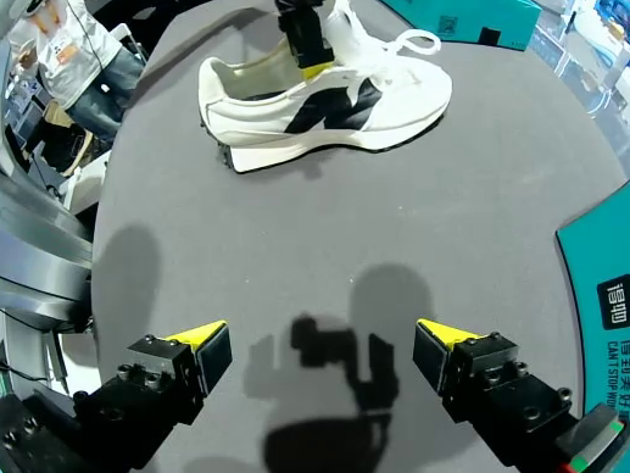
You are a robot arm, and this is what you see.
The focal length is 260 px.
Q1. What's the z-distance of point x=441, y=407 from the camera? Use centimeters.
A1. around 17.9 cm

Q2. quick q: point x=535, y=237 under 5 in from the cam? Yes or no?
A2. no

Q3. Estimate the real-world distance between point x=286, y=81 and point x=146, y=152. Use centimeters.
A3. around 24.4 cm

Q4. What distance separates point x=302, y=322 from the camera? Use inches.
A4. around 8.8 in

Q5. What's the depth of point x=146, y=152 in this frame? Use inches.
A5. around 12.7 in

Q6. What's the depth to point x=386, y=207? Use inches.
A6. around 9.8 in

